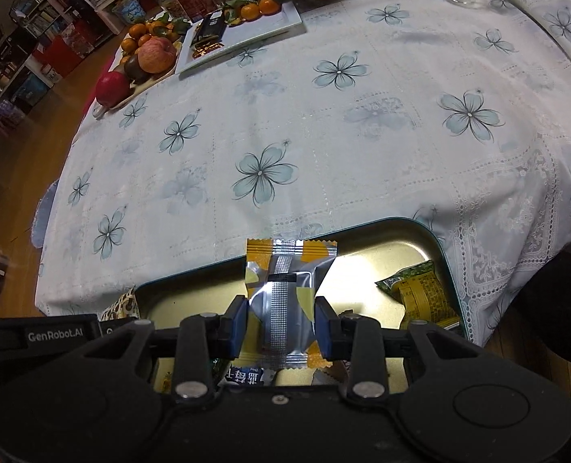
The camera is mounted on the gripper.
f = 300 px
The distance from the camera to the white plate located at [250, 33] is 473 mm.
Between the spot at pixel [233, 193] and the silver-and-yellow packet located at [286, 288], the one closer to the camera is the silver-and-yellow packet located at [286, 288].
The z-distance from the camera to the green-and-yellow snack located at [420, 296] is 199 mm.
